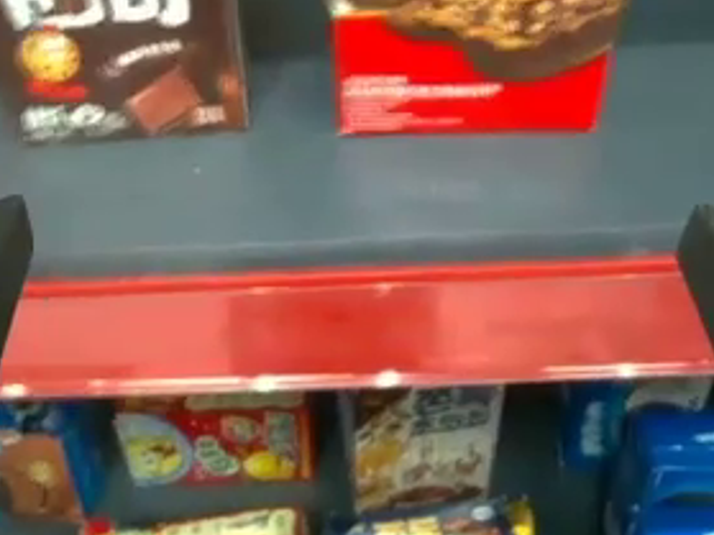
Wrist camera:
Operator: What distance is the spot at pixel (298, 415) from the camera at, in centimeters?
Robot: about 60.7 centimeters
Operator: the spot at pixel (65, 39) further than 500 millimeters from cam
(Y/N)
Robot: N
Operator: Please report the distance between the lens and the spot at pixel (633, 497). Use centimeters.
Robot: about 55.7 centimeters
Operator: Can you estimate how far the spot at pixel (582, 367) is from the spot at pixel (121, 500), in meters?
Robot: about 0.467 meters
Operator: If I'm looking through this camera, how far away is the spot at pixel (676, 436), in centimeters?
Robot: about 54.5 centimeters
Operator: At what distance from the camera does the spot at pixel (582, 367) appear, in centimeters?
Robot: about 26.9 centimeters
